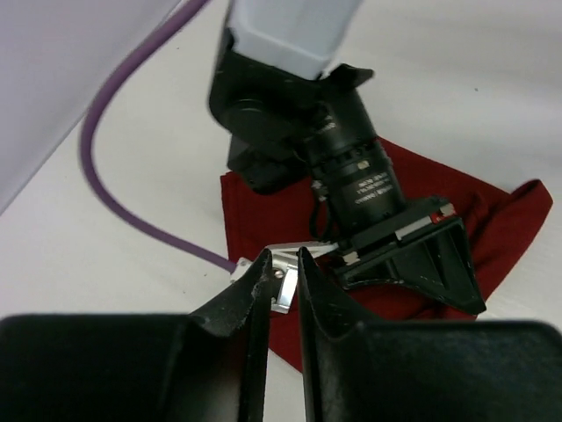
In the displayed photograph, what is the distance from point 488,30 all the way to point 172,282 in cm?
46.4

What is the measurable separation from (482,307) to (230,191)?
27.6cm

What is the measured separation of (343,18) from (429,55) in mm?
294

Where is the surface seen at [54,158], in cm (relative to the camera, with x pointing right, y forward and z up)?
(-35.4, 52.1, 8.2)

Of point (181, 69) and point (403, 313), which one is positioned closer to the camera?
point (403, 313)

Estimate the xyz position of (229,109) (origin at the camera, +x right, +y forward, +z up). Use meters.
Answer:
(-0.033, 0.204, 0.061)

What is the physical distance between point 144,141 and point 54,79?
173 mm

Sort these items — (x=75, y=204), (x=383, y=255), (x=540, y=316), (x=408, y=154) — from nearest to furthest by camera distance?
(x=383, y=255) < (x=540, y=316) < (x=408, y=154) < (x=75, y=204)

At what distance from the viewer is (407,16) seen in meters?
0.443

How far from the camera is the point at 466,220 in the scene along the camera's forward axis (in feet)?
1.016

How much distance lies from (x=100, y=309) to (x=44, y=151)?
0.293 m

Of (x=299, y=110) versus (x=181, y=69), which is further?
(x=181, y=69)

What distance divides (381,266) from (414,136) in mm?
184

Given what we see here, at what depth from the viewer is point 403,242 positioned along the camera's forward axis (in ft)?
0.811

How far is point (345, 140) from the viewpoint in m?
0.248

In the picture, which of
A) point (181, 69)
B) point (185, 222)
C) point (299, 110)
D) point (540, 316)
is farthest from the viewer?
point (181, 69)

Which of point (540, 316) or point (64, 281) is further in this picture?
point (64, 281)

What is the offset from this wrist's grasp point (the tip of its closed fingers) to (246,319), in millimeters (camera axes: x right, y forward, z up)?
(-7, -72, -6)

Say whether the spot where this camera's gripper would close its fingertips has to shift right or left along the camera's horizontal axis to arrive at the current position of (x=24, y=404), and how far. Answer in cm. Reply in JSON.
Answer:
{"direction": "left", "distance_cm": 2.1}

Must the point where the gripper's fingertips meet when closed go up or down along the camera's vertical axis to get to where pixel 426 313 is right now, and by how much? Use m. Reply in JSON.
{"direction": "down", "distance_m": 0.068}

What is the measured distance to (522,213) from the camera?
291 mm

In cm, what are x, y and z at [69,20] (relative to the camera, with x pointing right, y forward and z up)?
(-31.2, 49.1, 27.6)

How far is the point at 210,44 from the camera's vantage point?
1.737 feet

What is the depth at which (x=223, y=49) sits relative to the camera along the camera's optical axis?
0.186m

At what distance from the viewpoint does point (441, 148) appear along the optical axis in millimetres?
355

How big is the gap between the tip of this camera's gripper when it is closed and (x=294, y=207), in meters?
0.224

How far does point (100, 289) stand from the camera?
1.314ft
